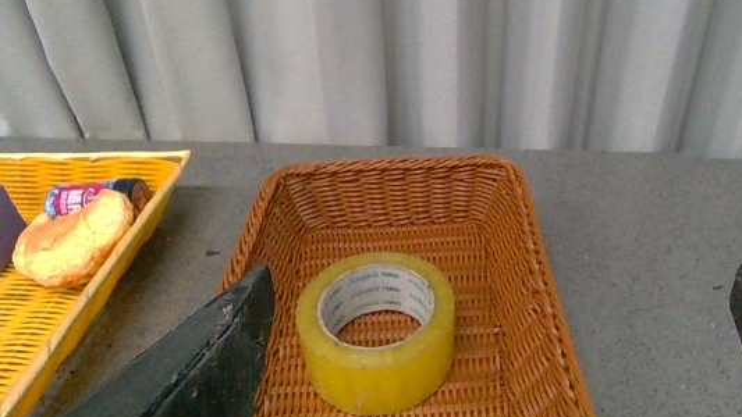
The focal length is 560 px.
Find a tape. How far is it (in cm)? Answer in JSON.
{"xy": [382, 380], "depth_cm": 35.1}
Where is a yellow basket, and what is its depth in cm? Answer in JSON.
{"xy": [32, 327], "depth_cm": 45.2}
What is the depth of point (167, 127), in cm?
73.5
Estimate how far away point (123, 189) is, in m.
0.526
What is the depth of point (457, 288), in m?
0.478
